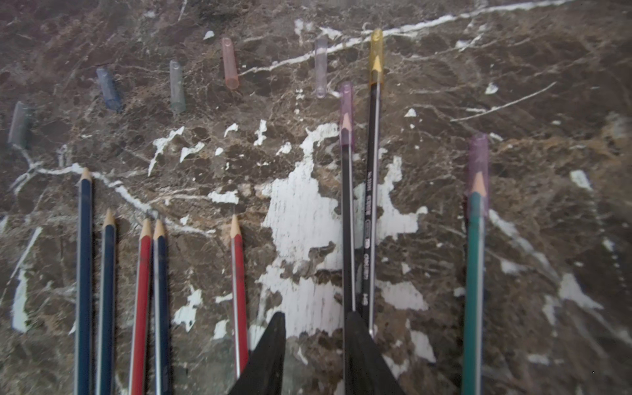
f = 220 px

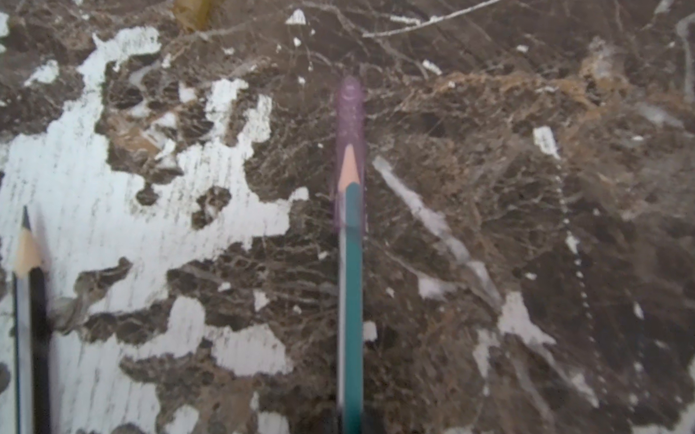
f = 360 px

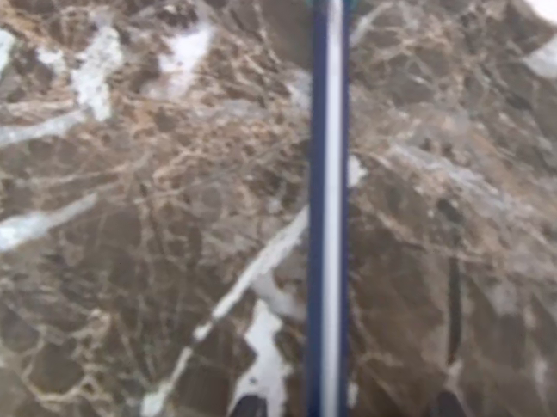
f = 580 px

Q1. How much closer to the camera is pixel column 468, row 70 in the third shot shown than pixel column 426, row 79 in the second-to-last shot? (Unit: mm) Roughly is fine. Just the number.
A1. 20

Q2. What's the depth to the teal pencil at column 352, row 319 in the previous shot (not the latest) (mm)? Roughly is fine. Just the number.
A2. 103

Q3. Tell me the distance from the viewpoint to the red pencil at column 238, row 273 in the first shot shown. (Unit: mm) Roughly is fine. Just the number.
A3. 131

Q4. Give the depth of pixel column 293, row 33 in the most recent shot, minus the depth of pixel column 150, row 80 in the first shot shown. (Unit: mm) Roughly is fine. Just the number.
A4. -84

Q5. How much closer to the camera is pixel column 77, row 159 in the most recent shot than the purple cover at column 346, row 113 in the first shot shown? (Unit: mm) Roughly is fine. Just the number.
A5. 31

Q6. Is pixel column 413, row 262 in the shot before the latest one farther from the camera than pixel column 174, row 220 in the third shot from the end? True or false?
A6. false

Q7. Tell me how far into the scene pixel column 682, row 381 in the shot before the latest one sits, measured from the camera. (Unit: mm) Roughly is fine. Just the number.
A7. 106

